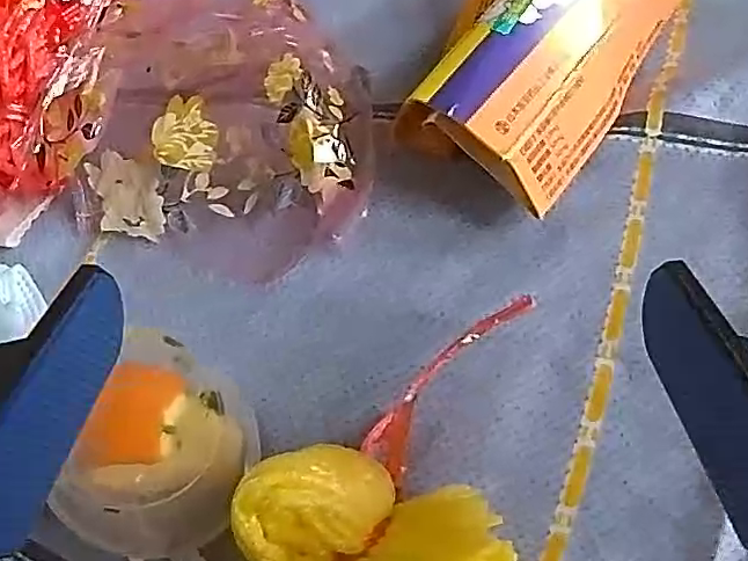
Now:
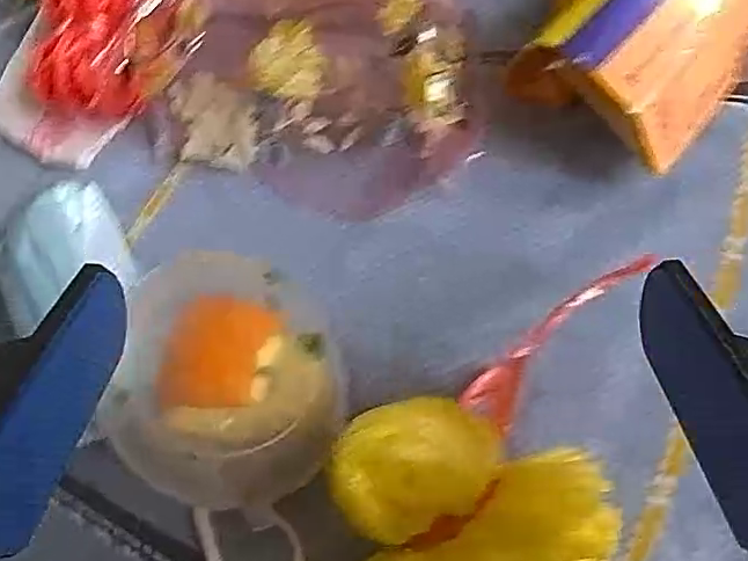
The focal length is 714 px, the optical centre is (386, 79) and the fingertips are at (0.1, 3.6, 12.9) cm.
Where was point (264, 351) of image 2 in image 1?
[169, 410]
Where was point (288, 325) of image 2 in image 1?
[192, 385]
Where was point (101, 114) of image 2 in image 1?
[24, 194]
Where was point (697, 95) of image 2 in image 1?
[578, 132]
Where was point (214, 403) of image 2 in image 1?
[128, 461]
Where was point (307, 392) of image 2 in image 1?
[210, 446]
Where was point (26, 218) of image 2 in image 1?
out of view
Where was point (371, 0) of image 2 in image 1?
[256, 70]
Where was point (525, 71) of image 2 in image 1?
[409, 124]
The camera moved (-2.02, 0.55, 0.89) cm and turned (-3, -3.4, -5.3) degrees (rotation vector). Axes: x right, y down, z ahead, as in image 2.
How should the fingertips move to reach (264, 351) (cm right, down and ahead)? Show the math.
In image 1: (169, 410)
Lens distortion: too large to triangulate
Depth ≈ 13.1 cm
Right of the camera ≈ -2.4 cm
Down from the camera ≈ 5.3 cm
Offset = (right, down, depth) - fingertips = (-2.4, 5.3, 13.1) - (0.1, 3.6, 12.9) = (-2.5, 1.7, 0.2) cm
Between the fingers? maybe
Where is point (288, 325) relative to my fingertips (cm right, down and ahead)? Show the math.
In image 1: (192, 385)
Lens distortion: too large to triangulate
Depth ≈ 13.7 cm
Right of the camera ≈ -2.0 cm
Down from the camera ≈ 5.0 cm
Offset = (right, down, depth) - fingertips = (-2.0, 5.0, 13.7) - (0.1, 3.6, 12.9) = (-2.1, 1.4, 0.8) cm
Between the fingers? maybe
